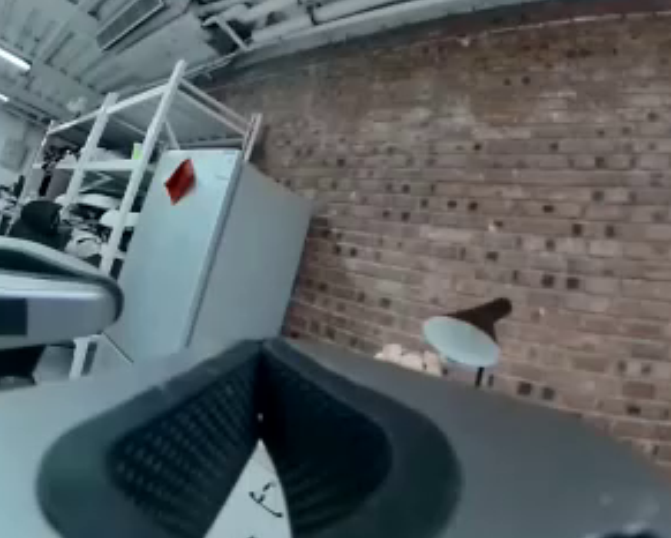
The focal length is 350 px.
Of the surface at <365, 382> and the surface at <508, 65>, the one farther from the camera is the surface at <508, 65>.
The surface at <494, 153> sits 1.33m from the camera.
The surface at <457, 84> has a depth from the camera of 1.44m.
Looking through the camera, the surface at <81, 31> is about 2.45m away.
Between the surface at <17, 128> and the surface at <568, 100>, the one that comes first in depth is the surface at <568, 100>.
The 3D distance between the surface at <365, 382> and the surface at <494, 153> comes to 1.46m.
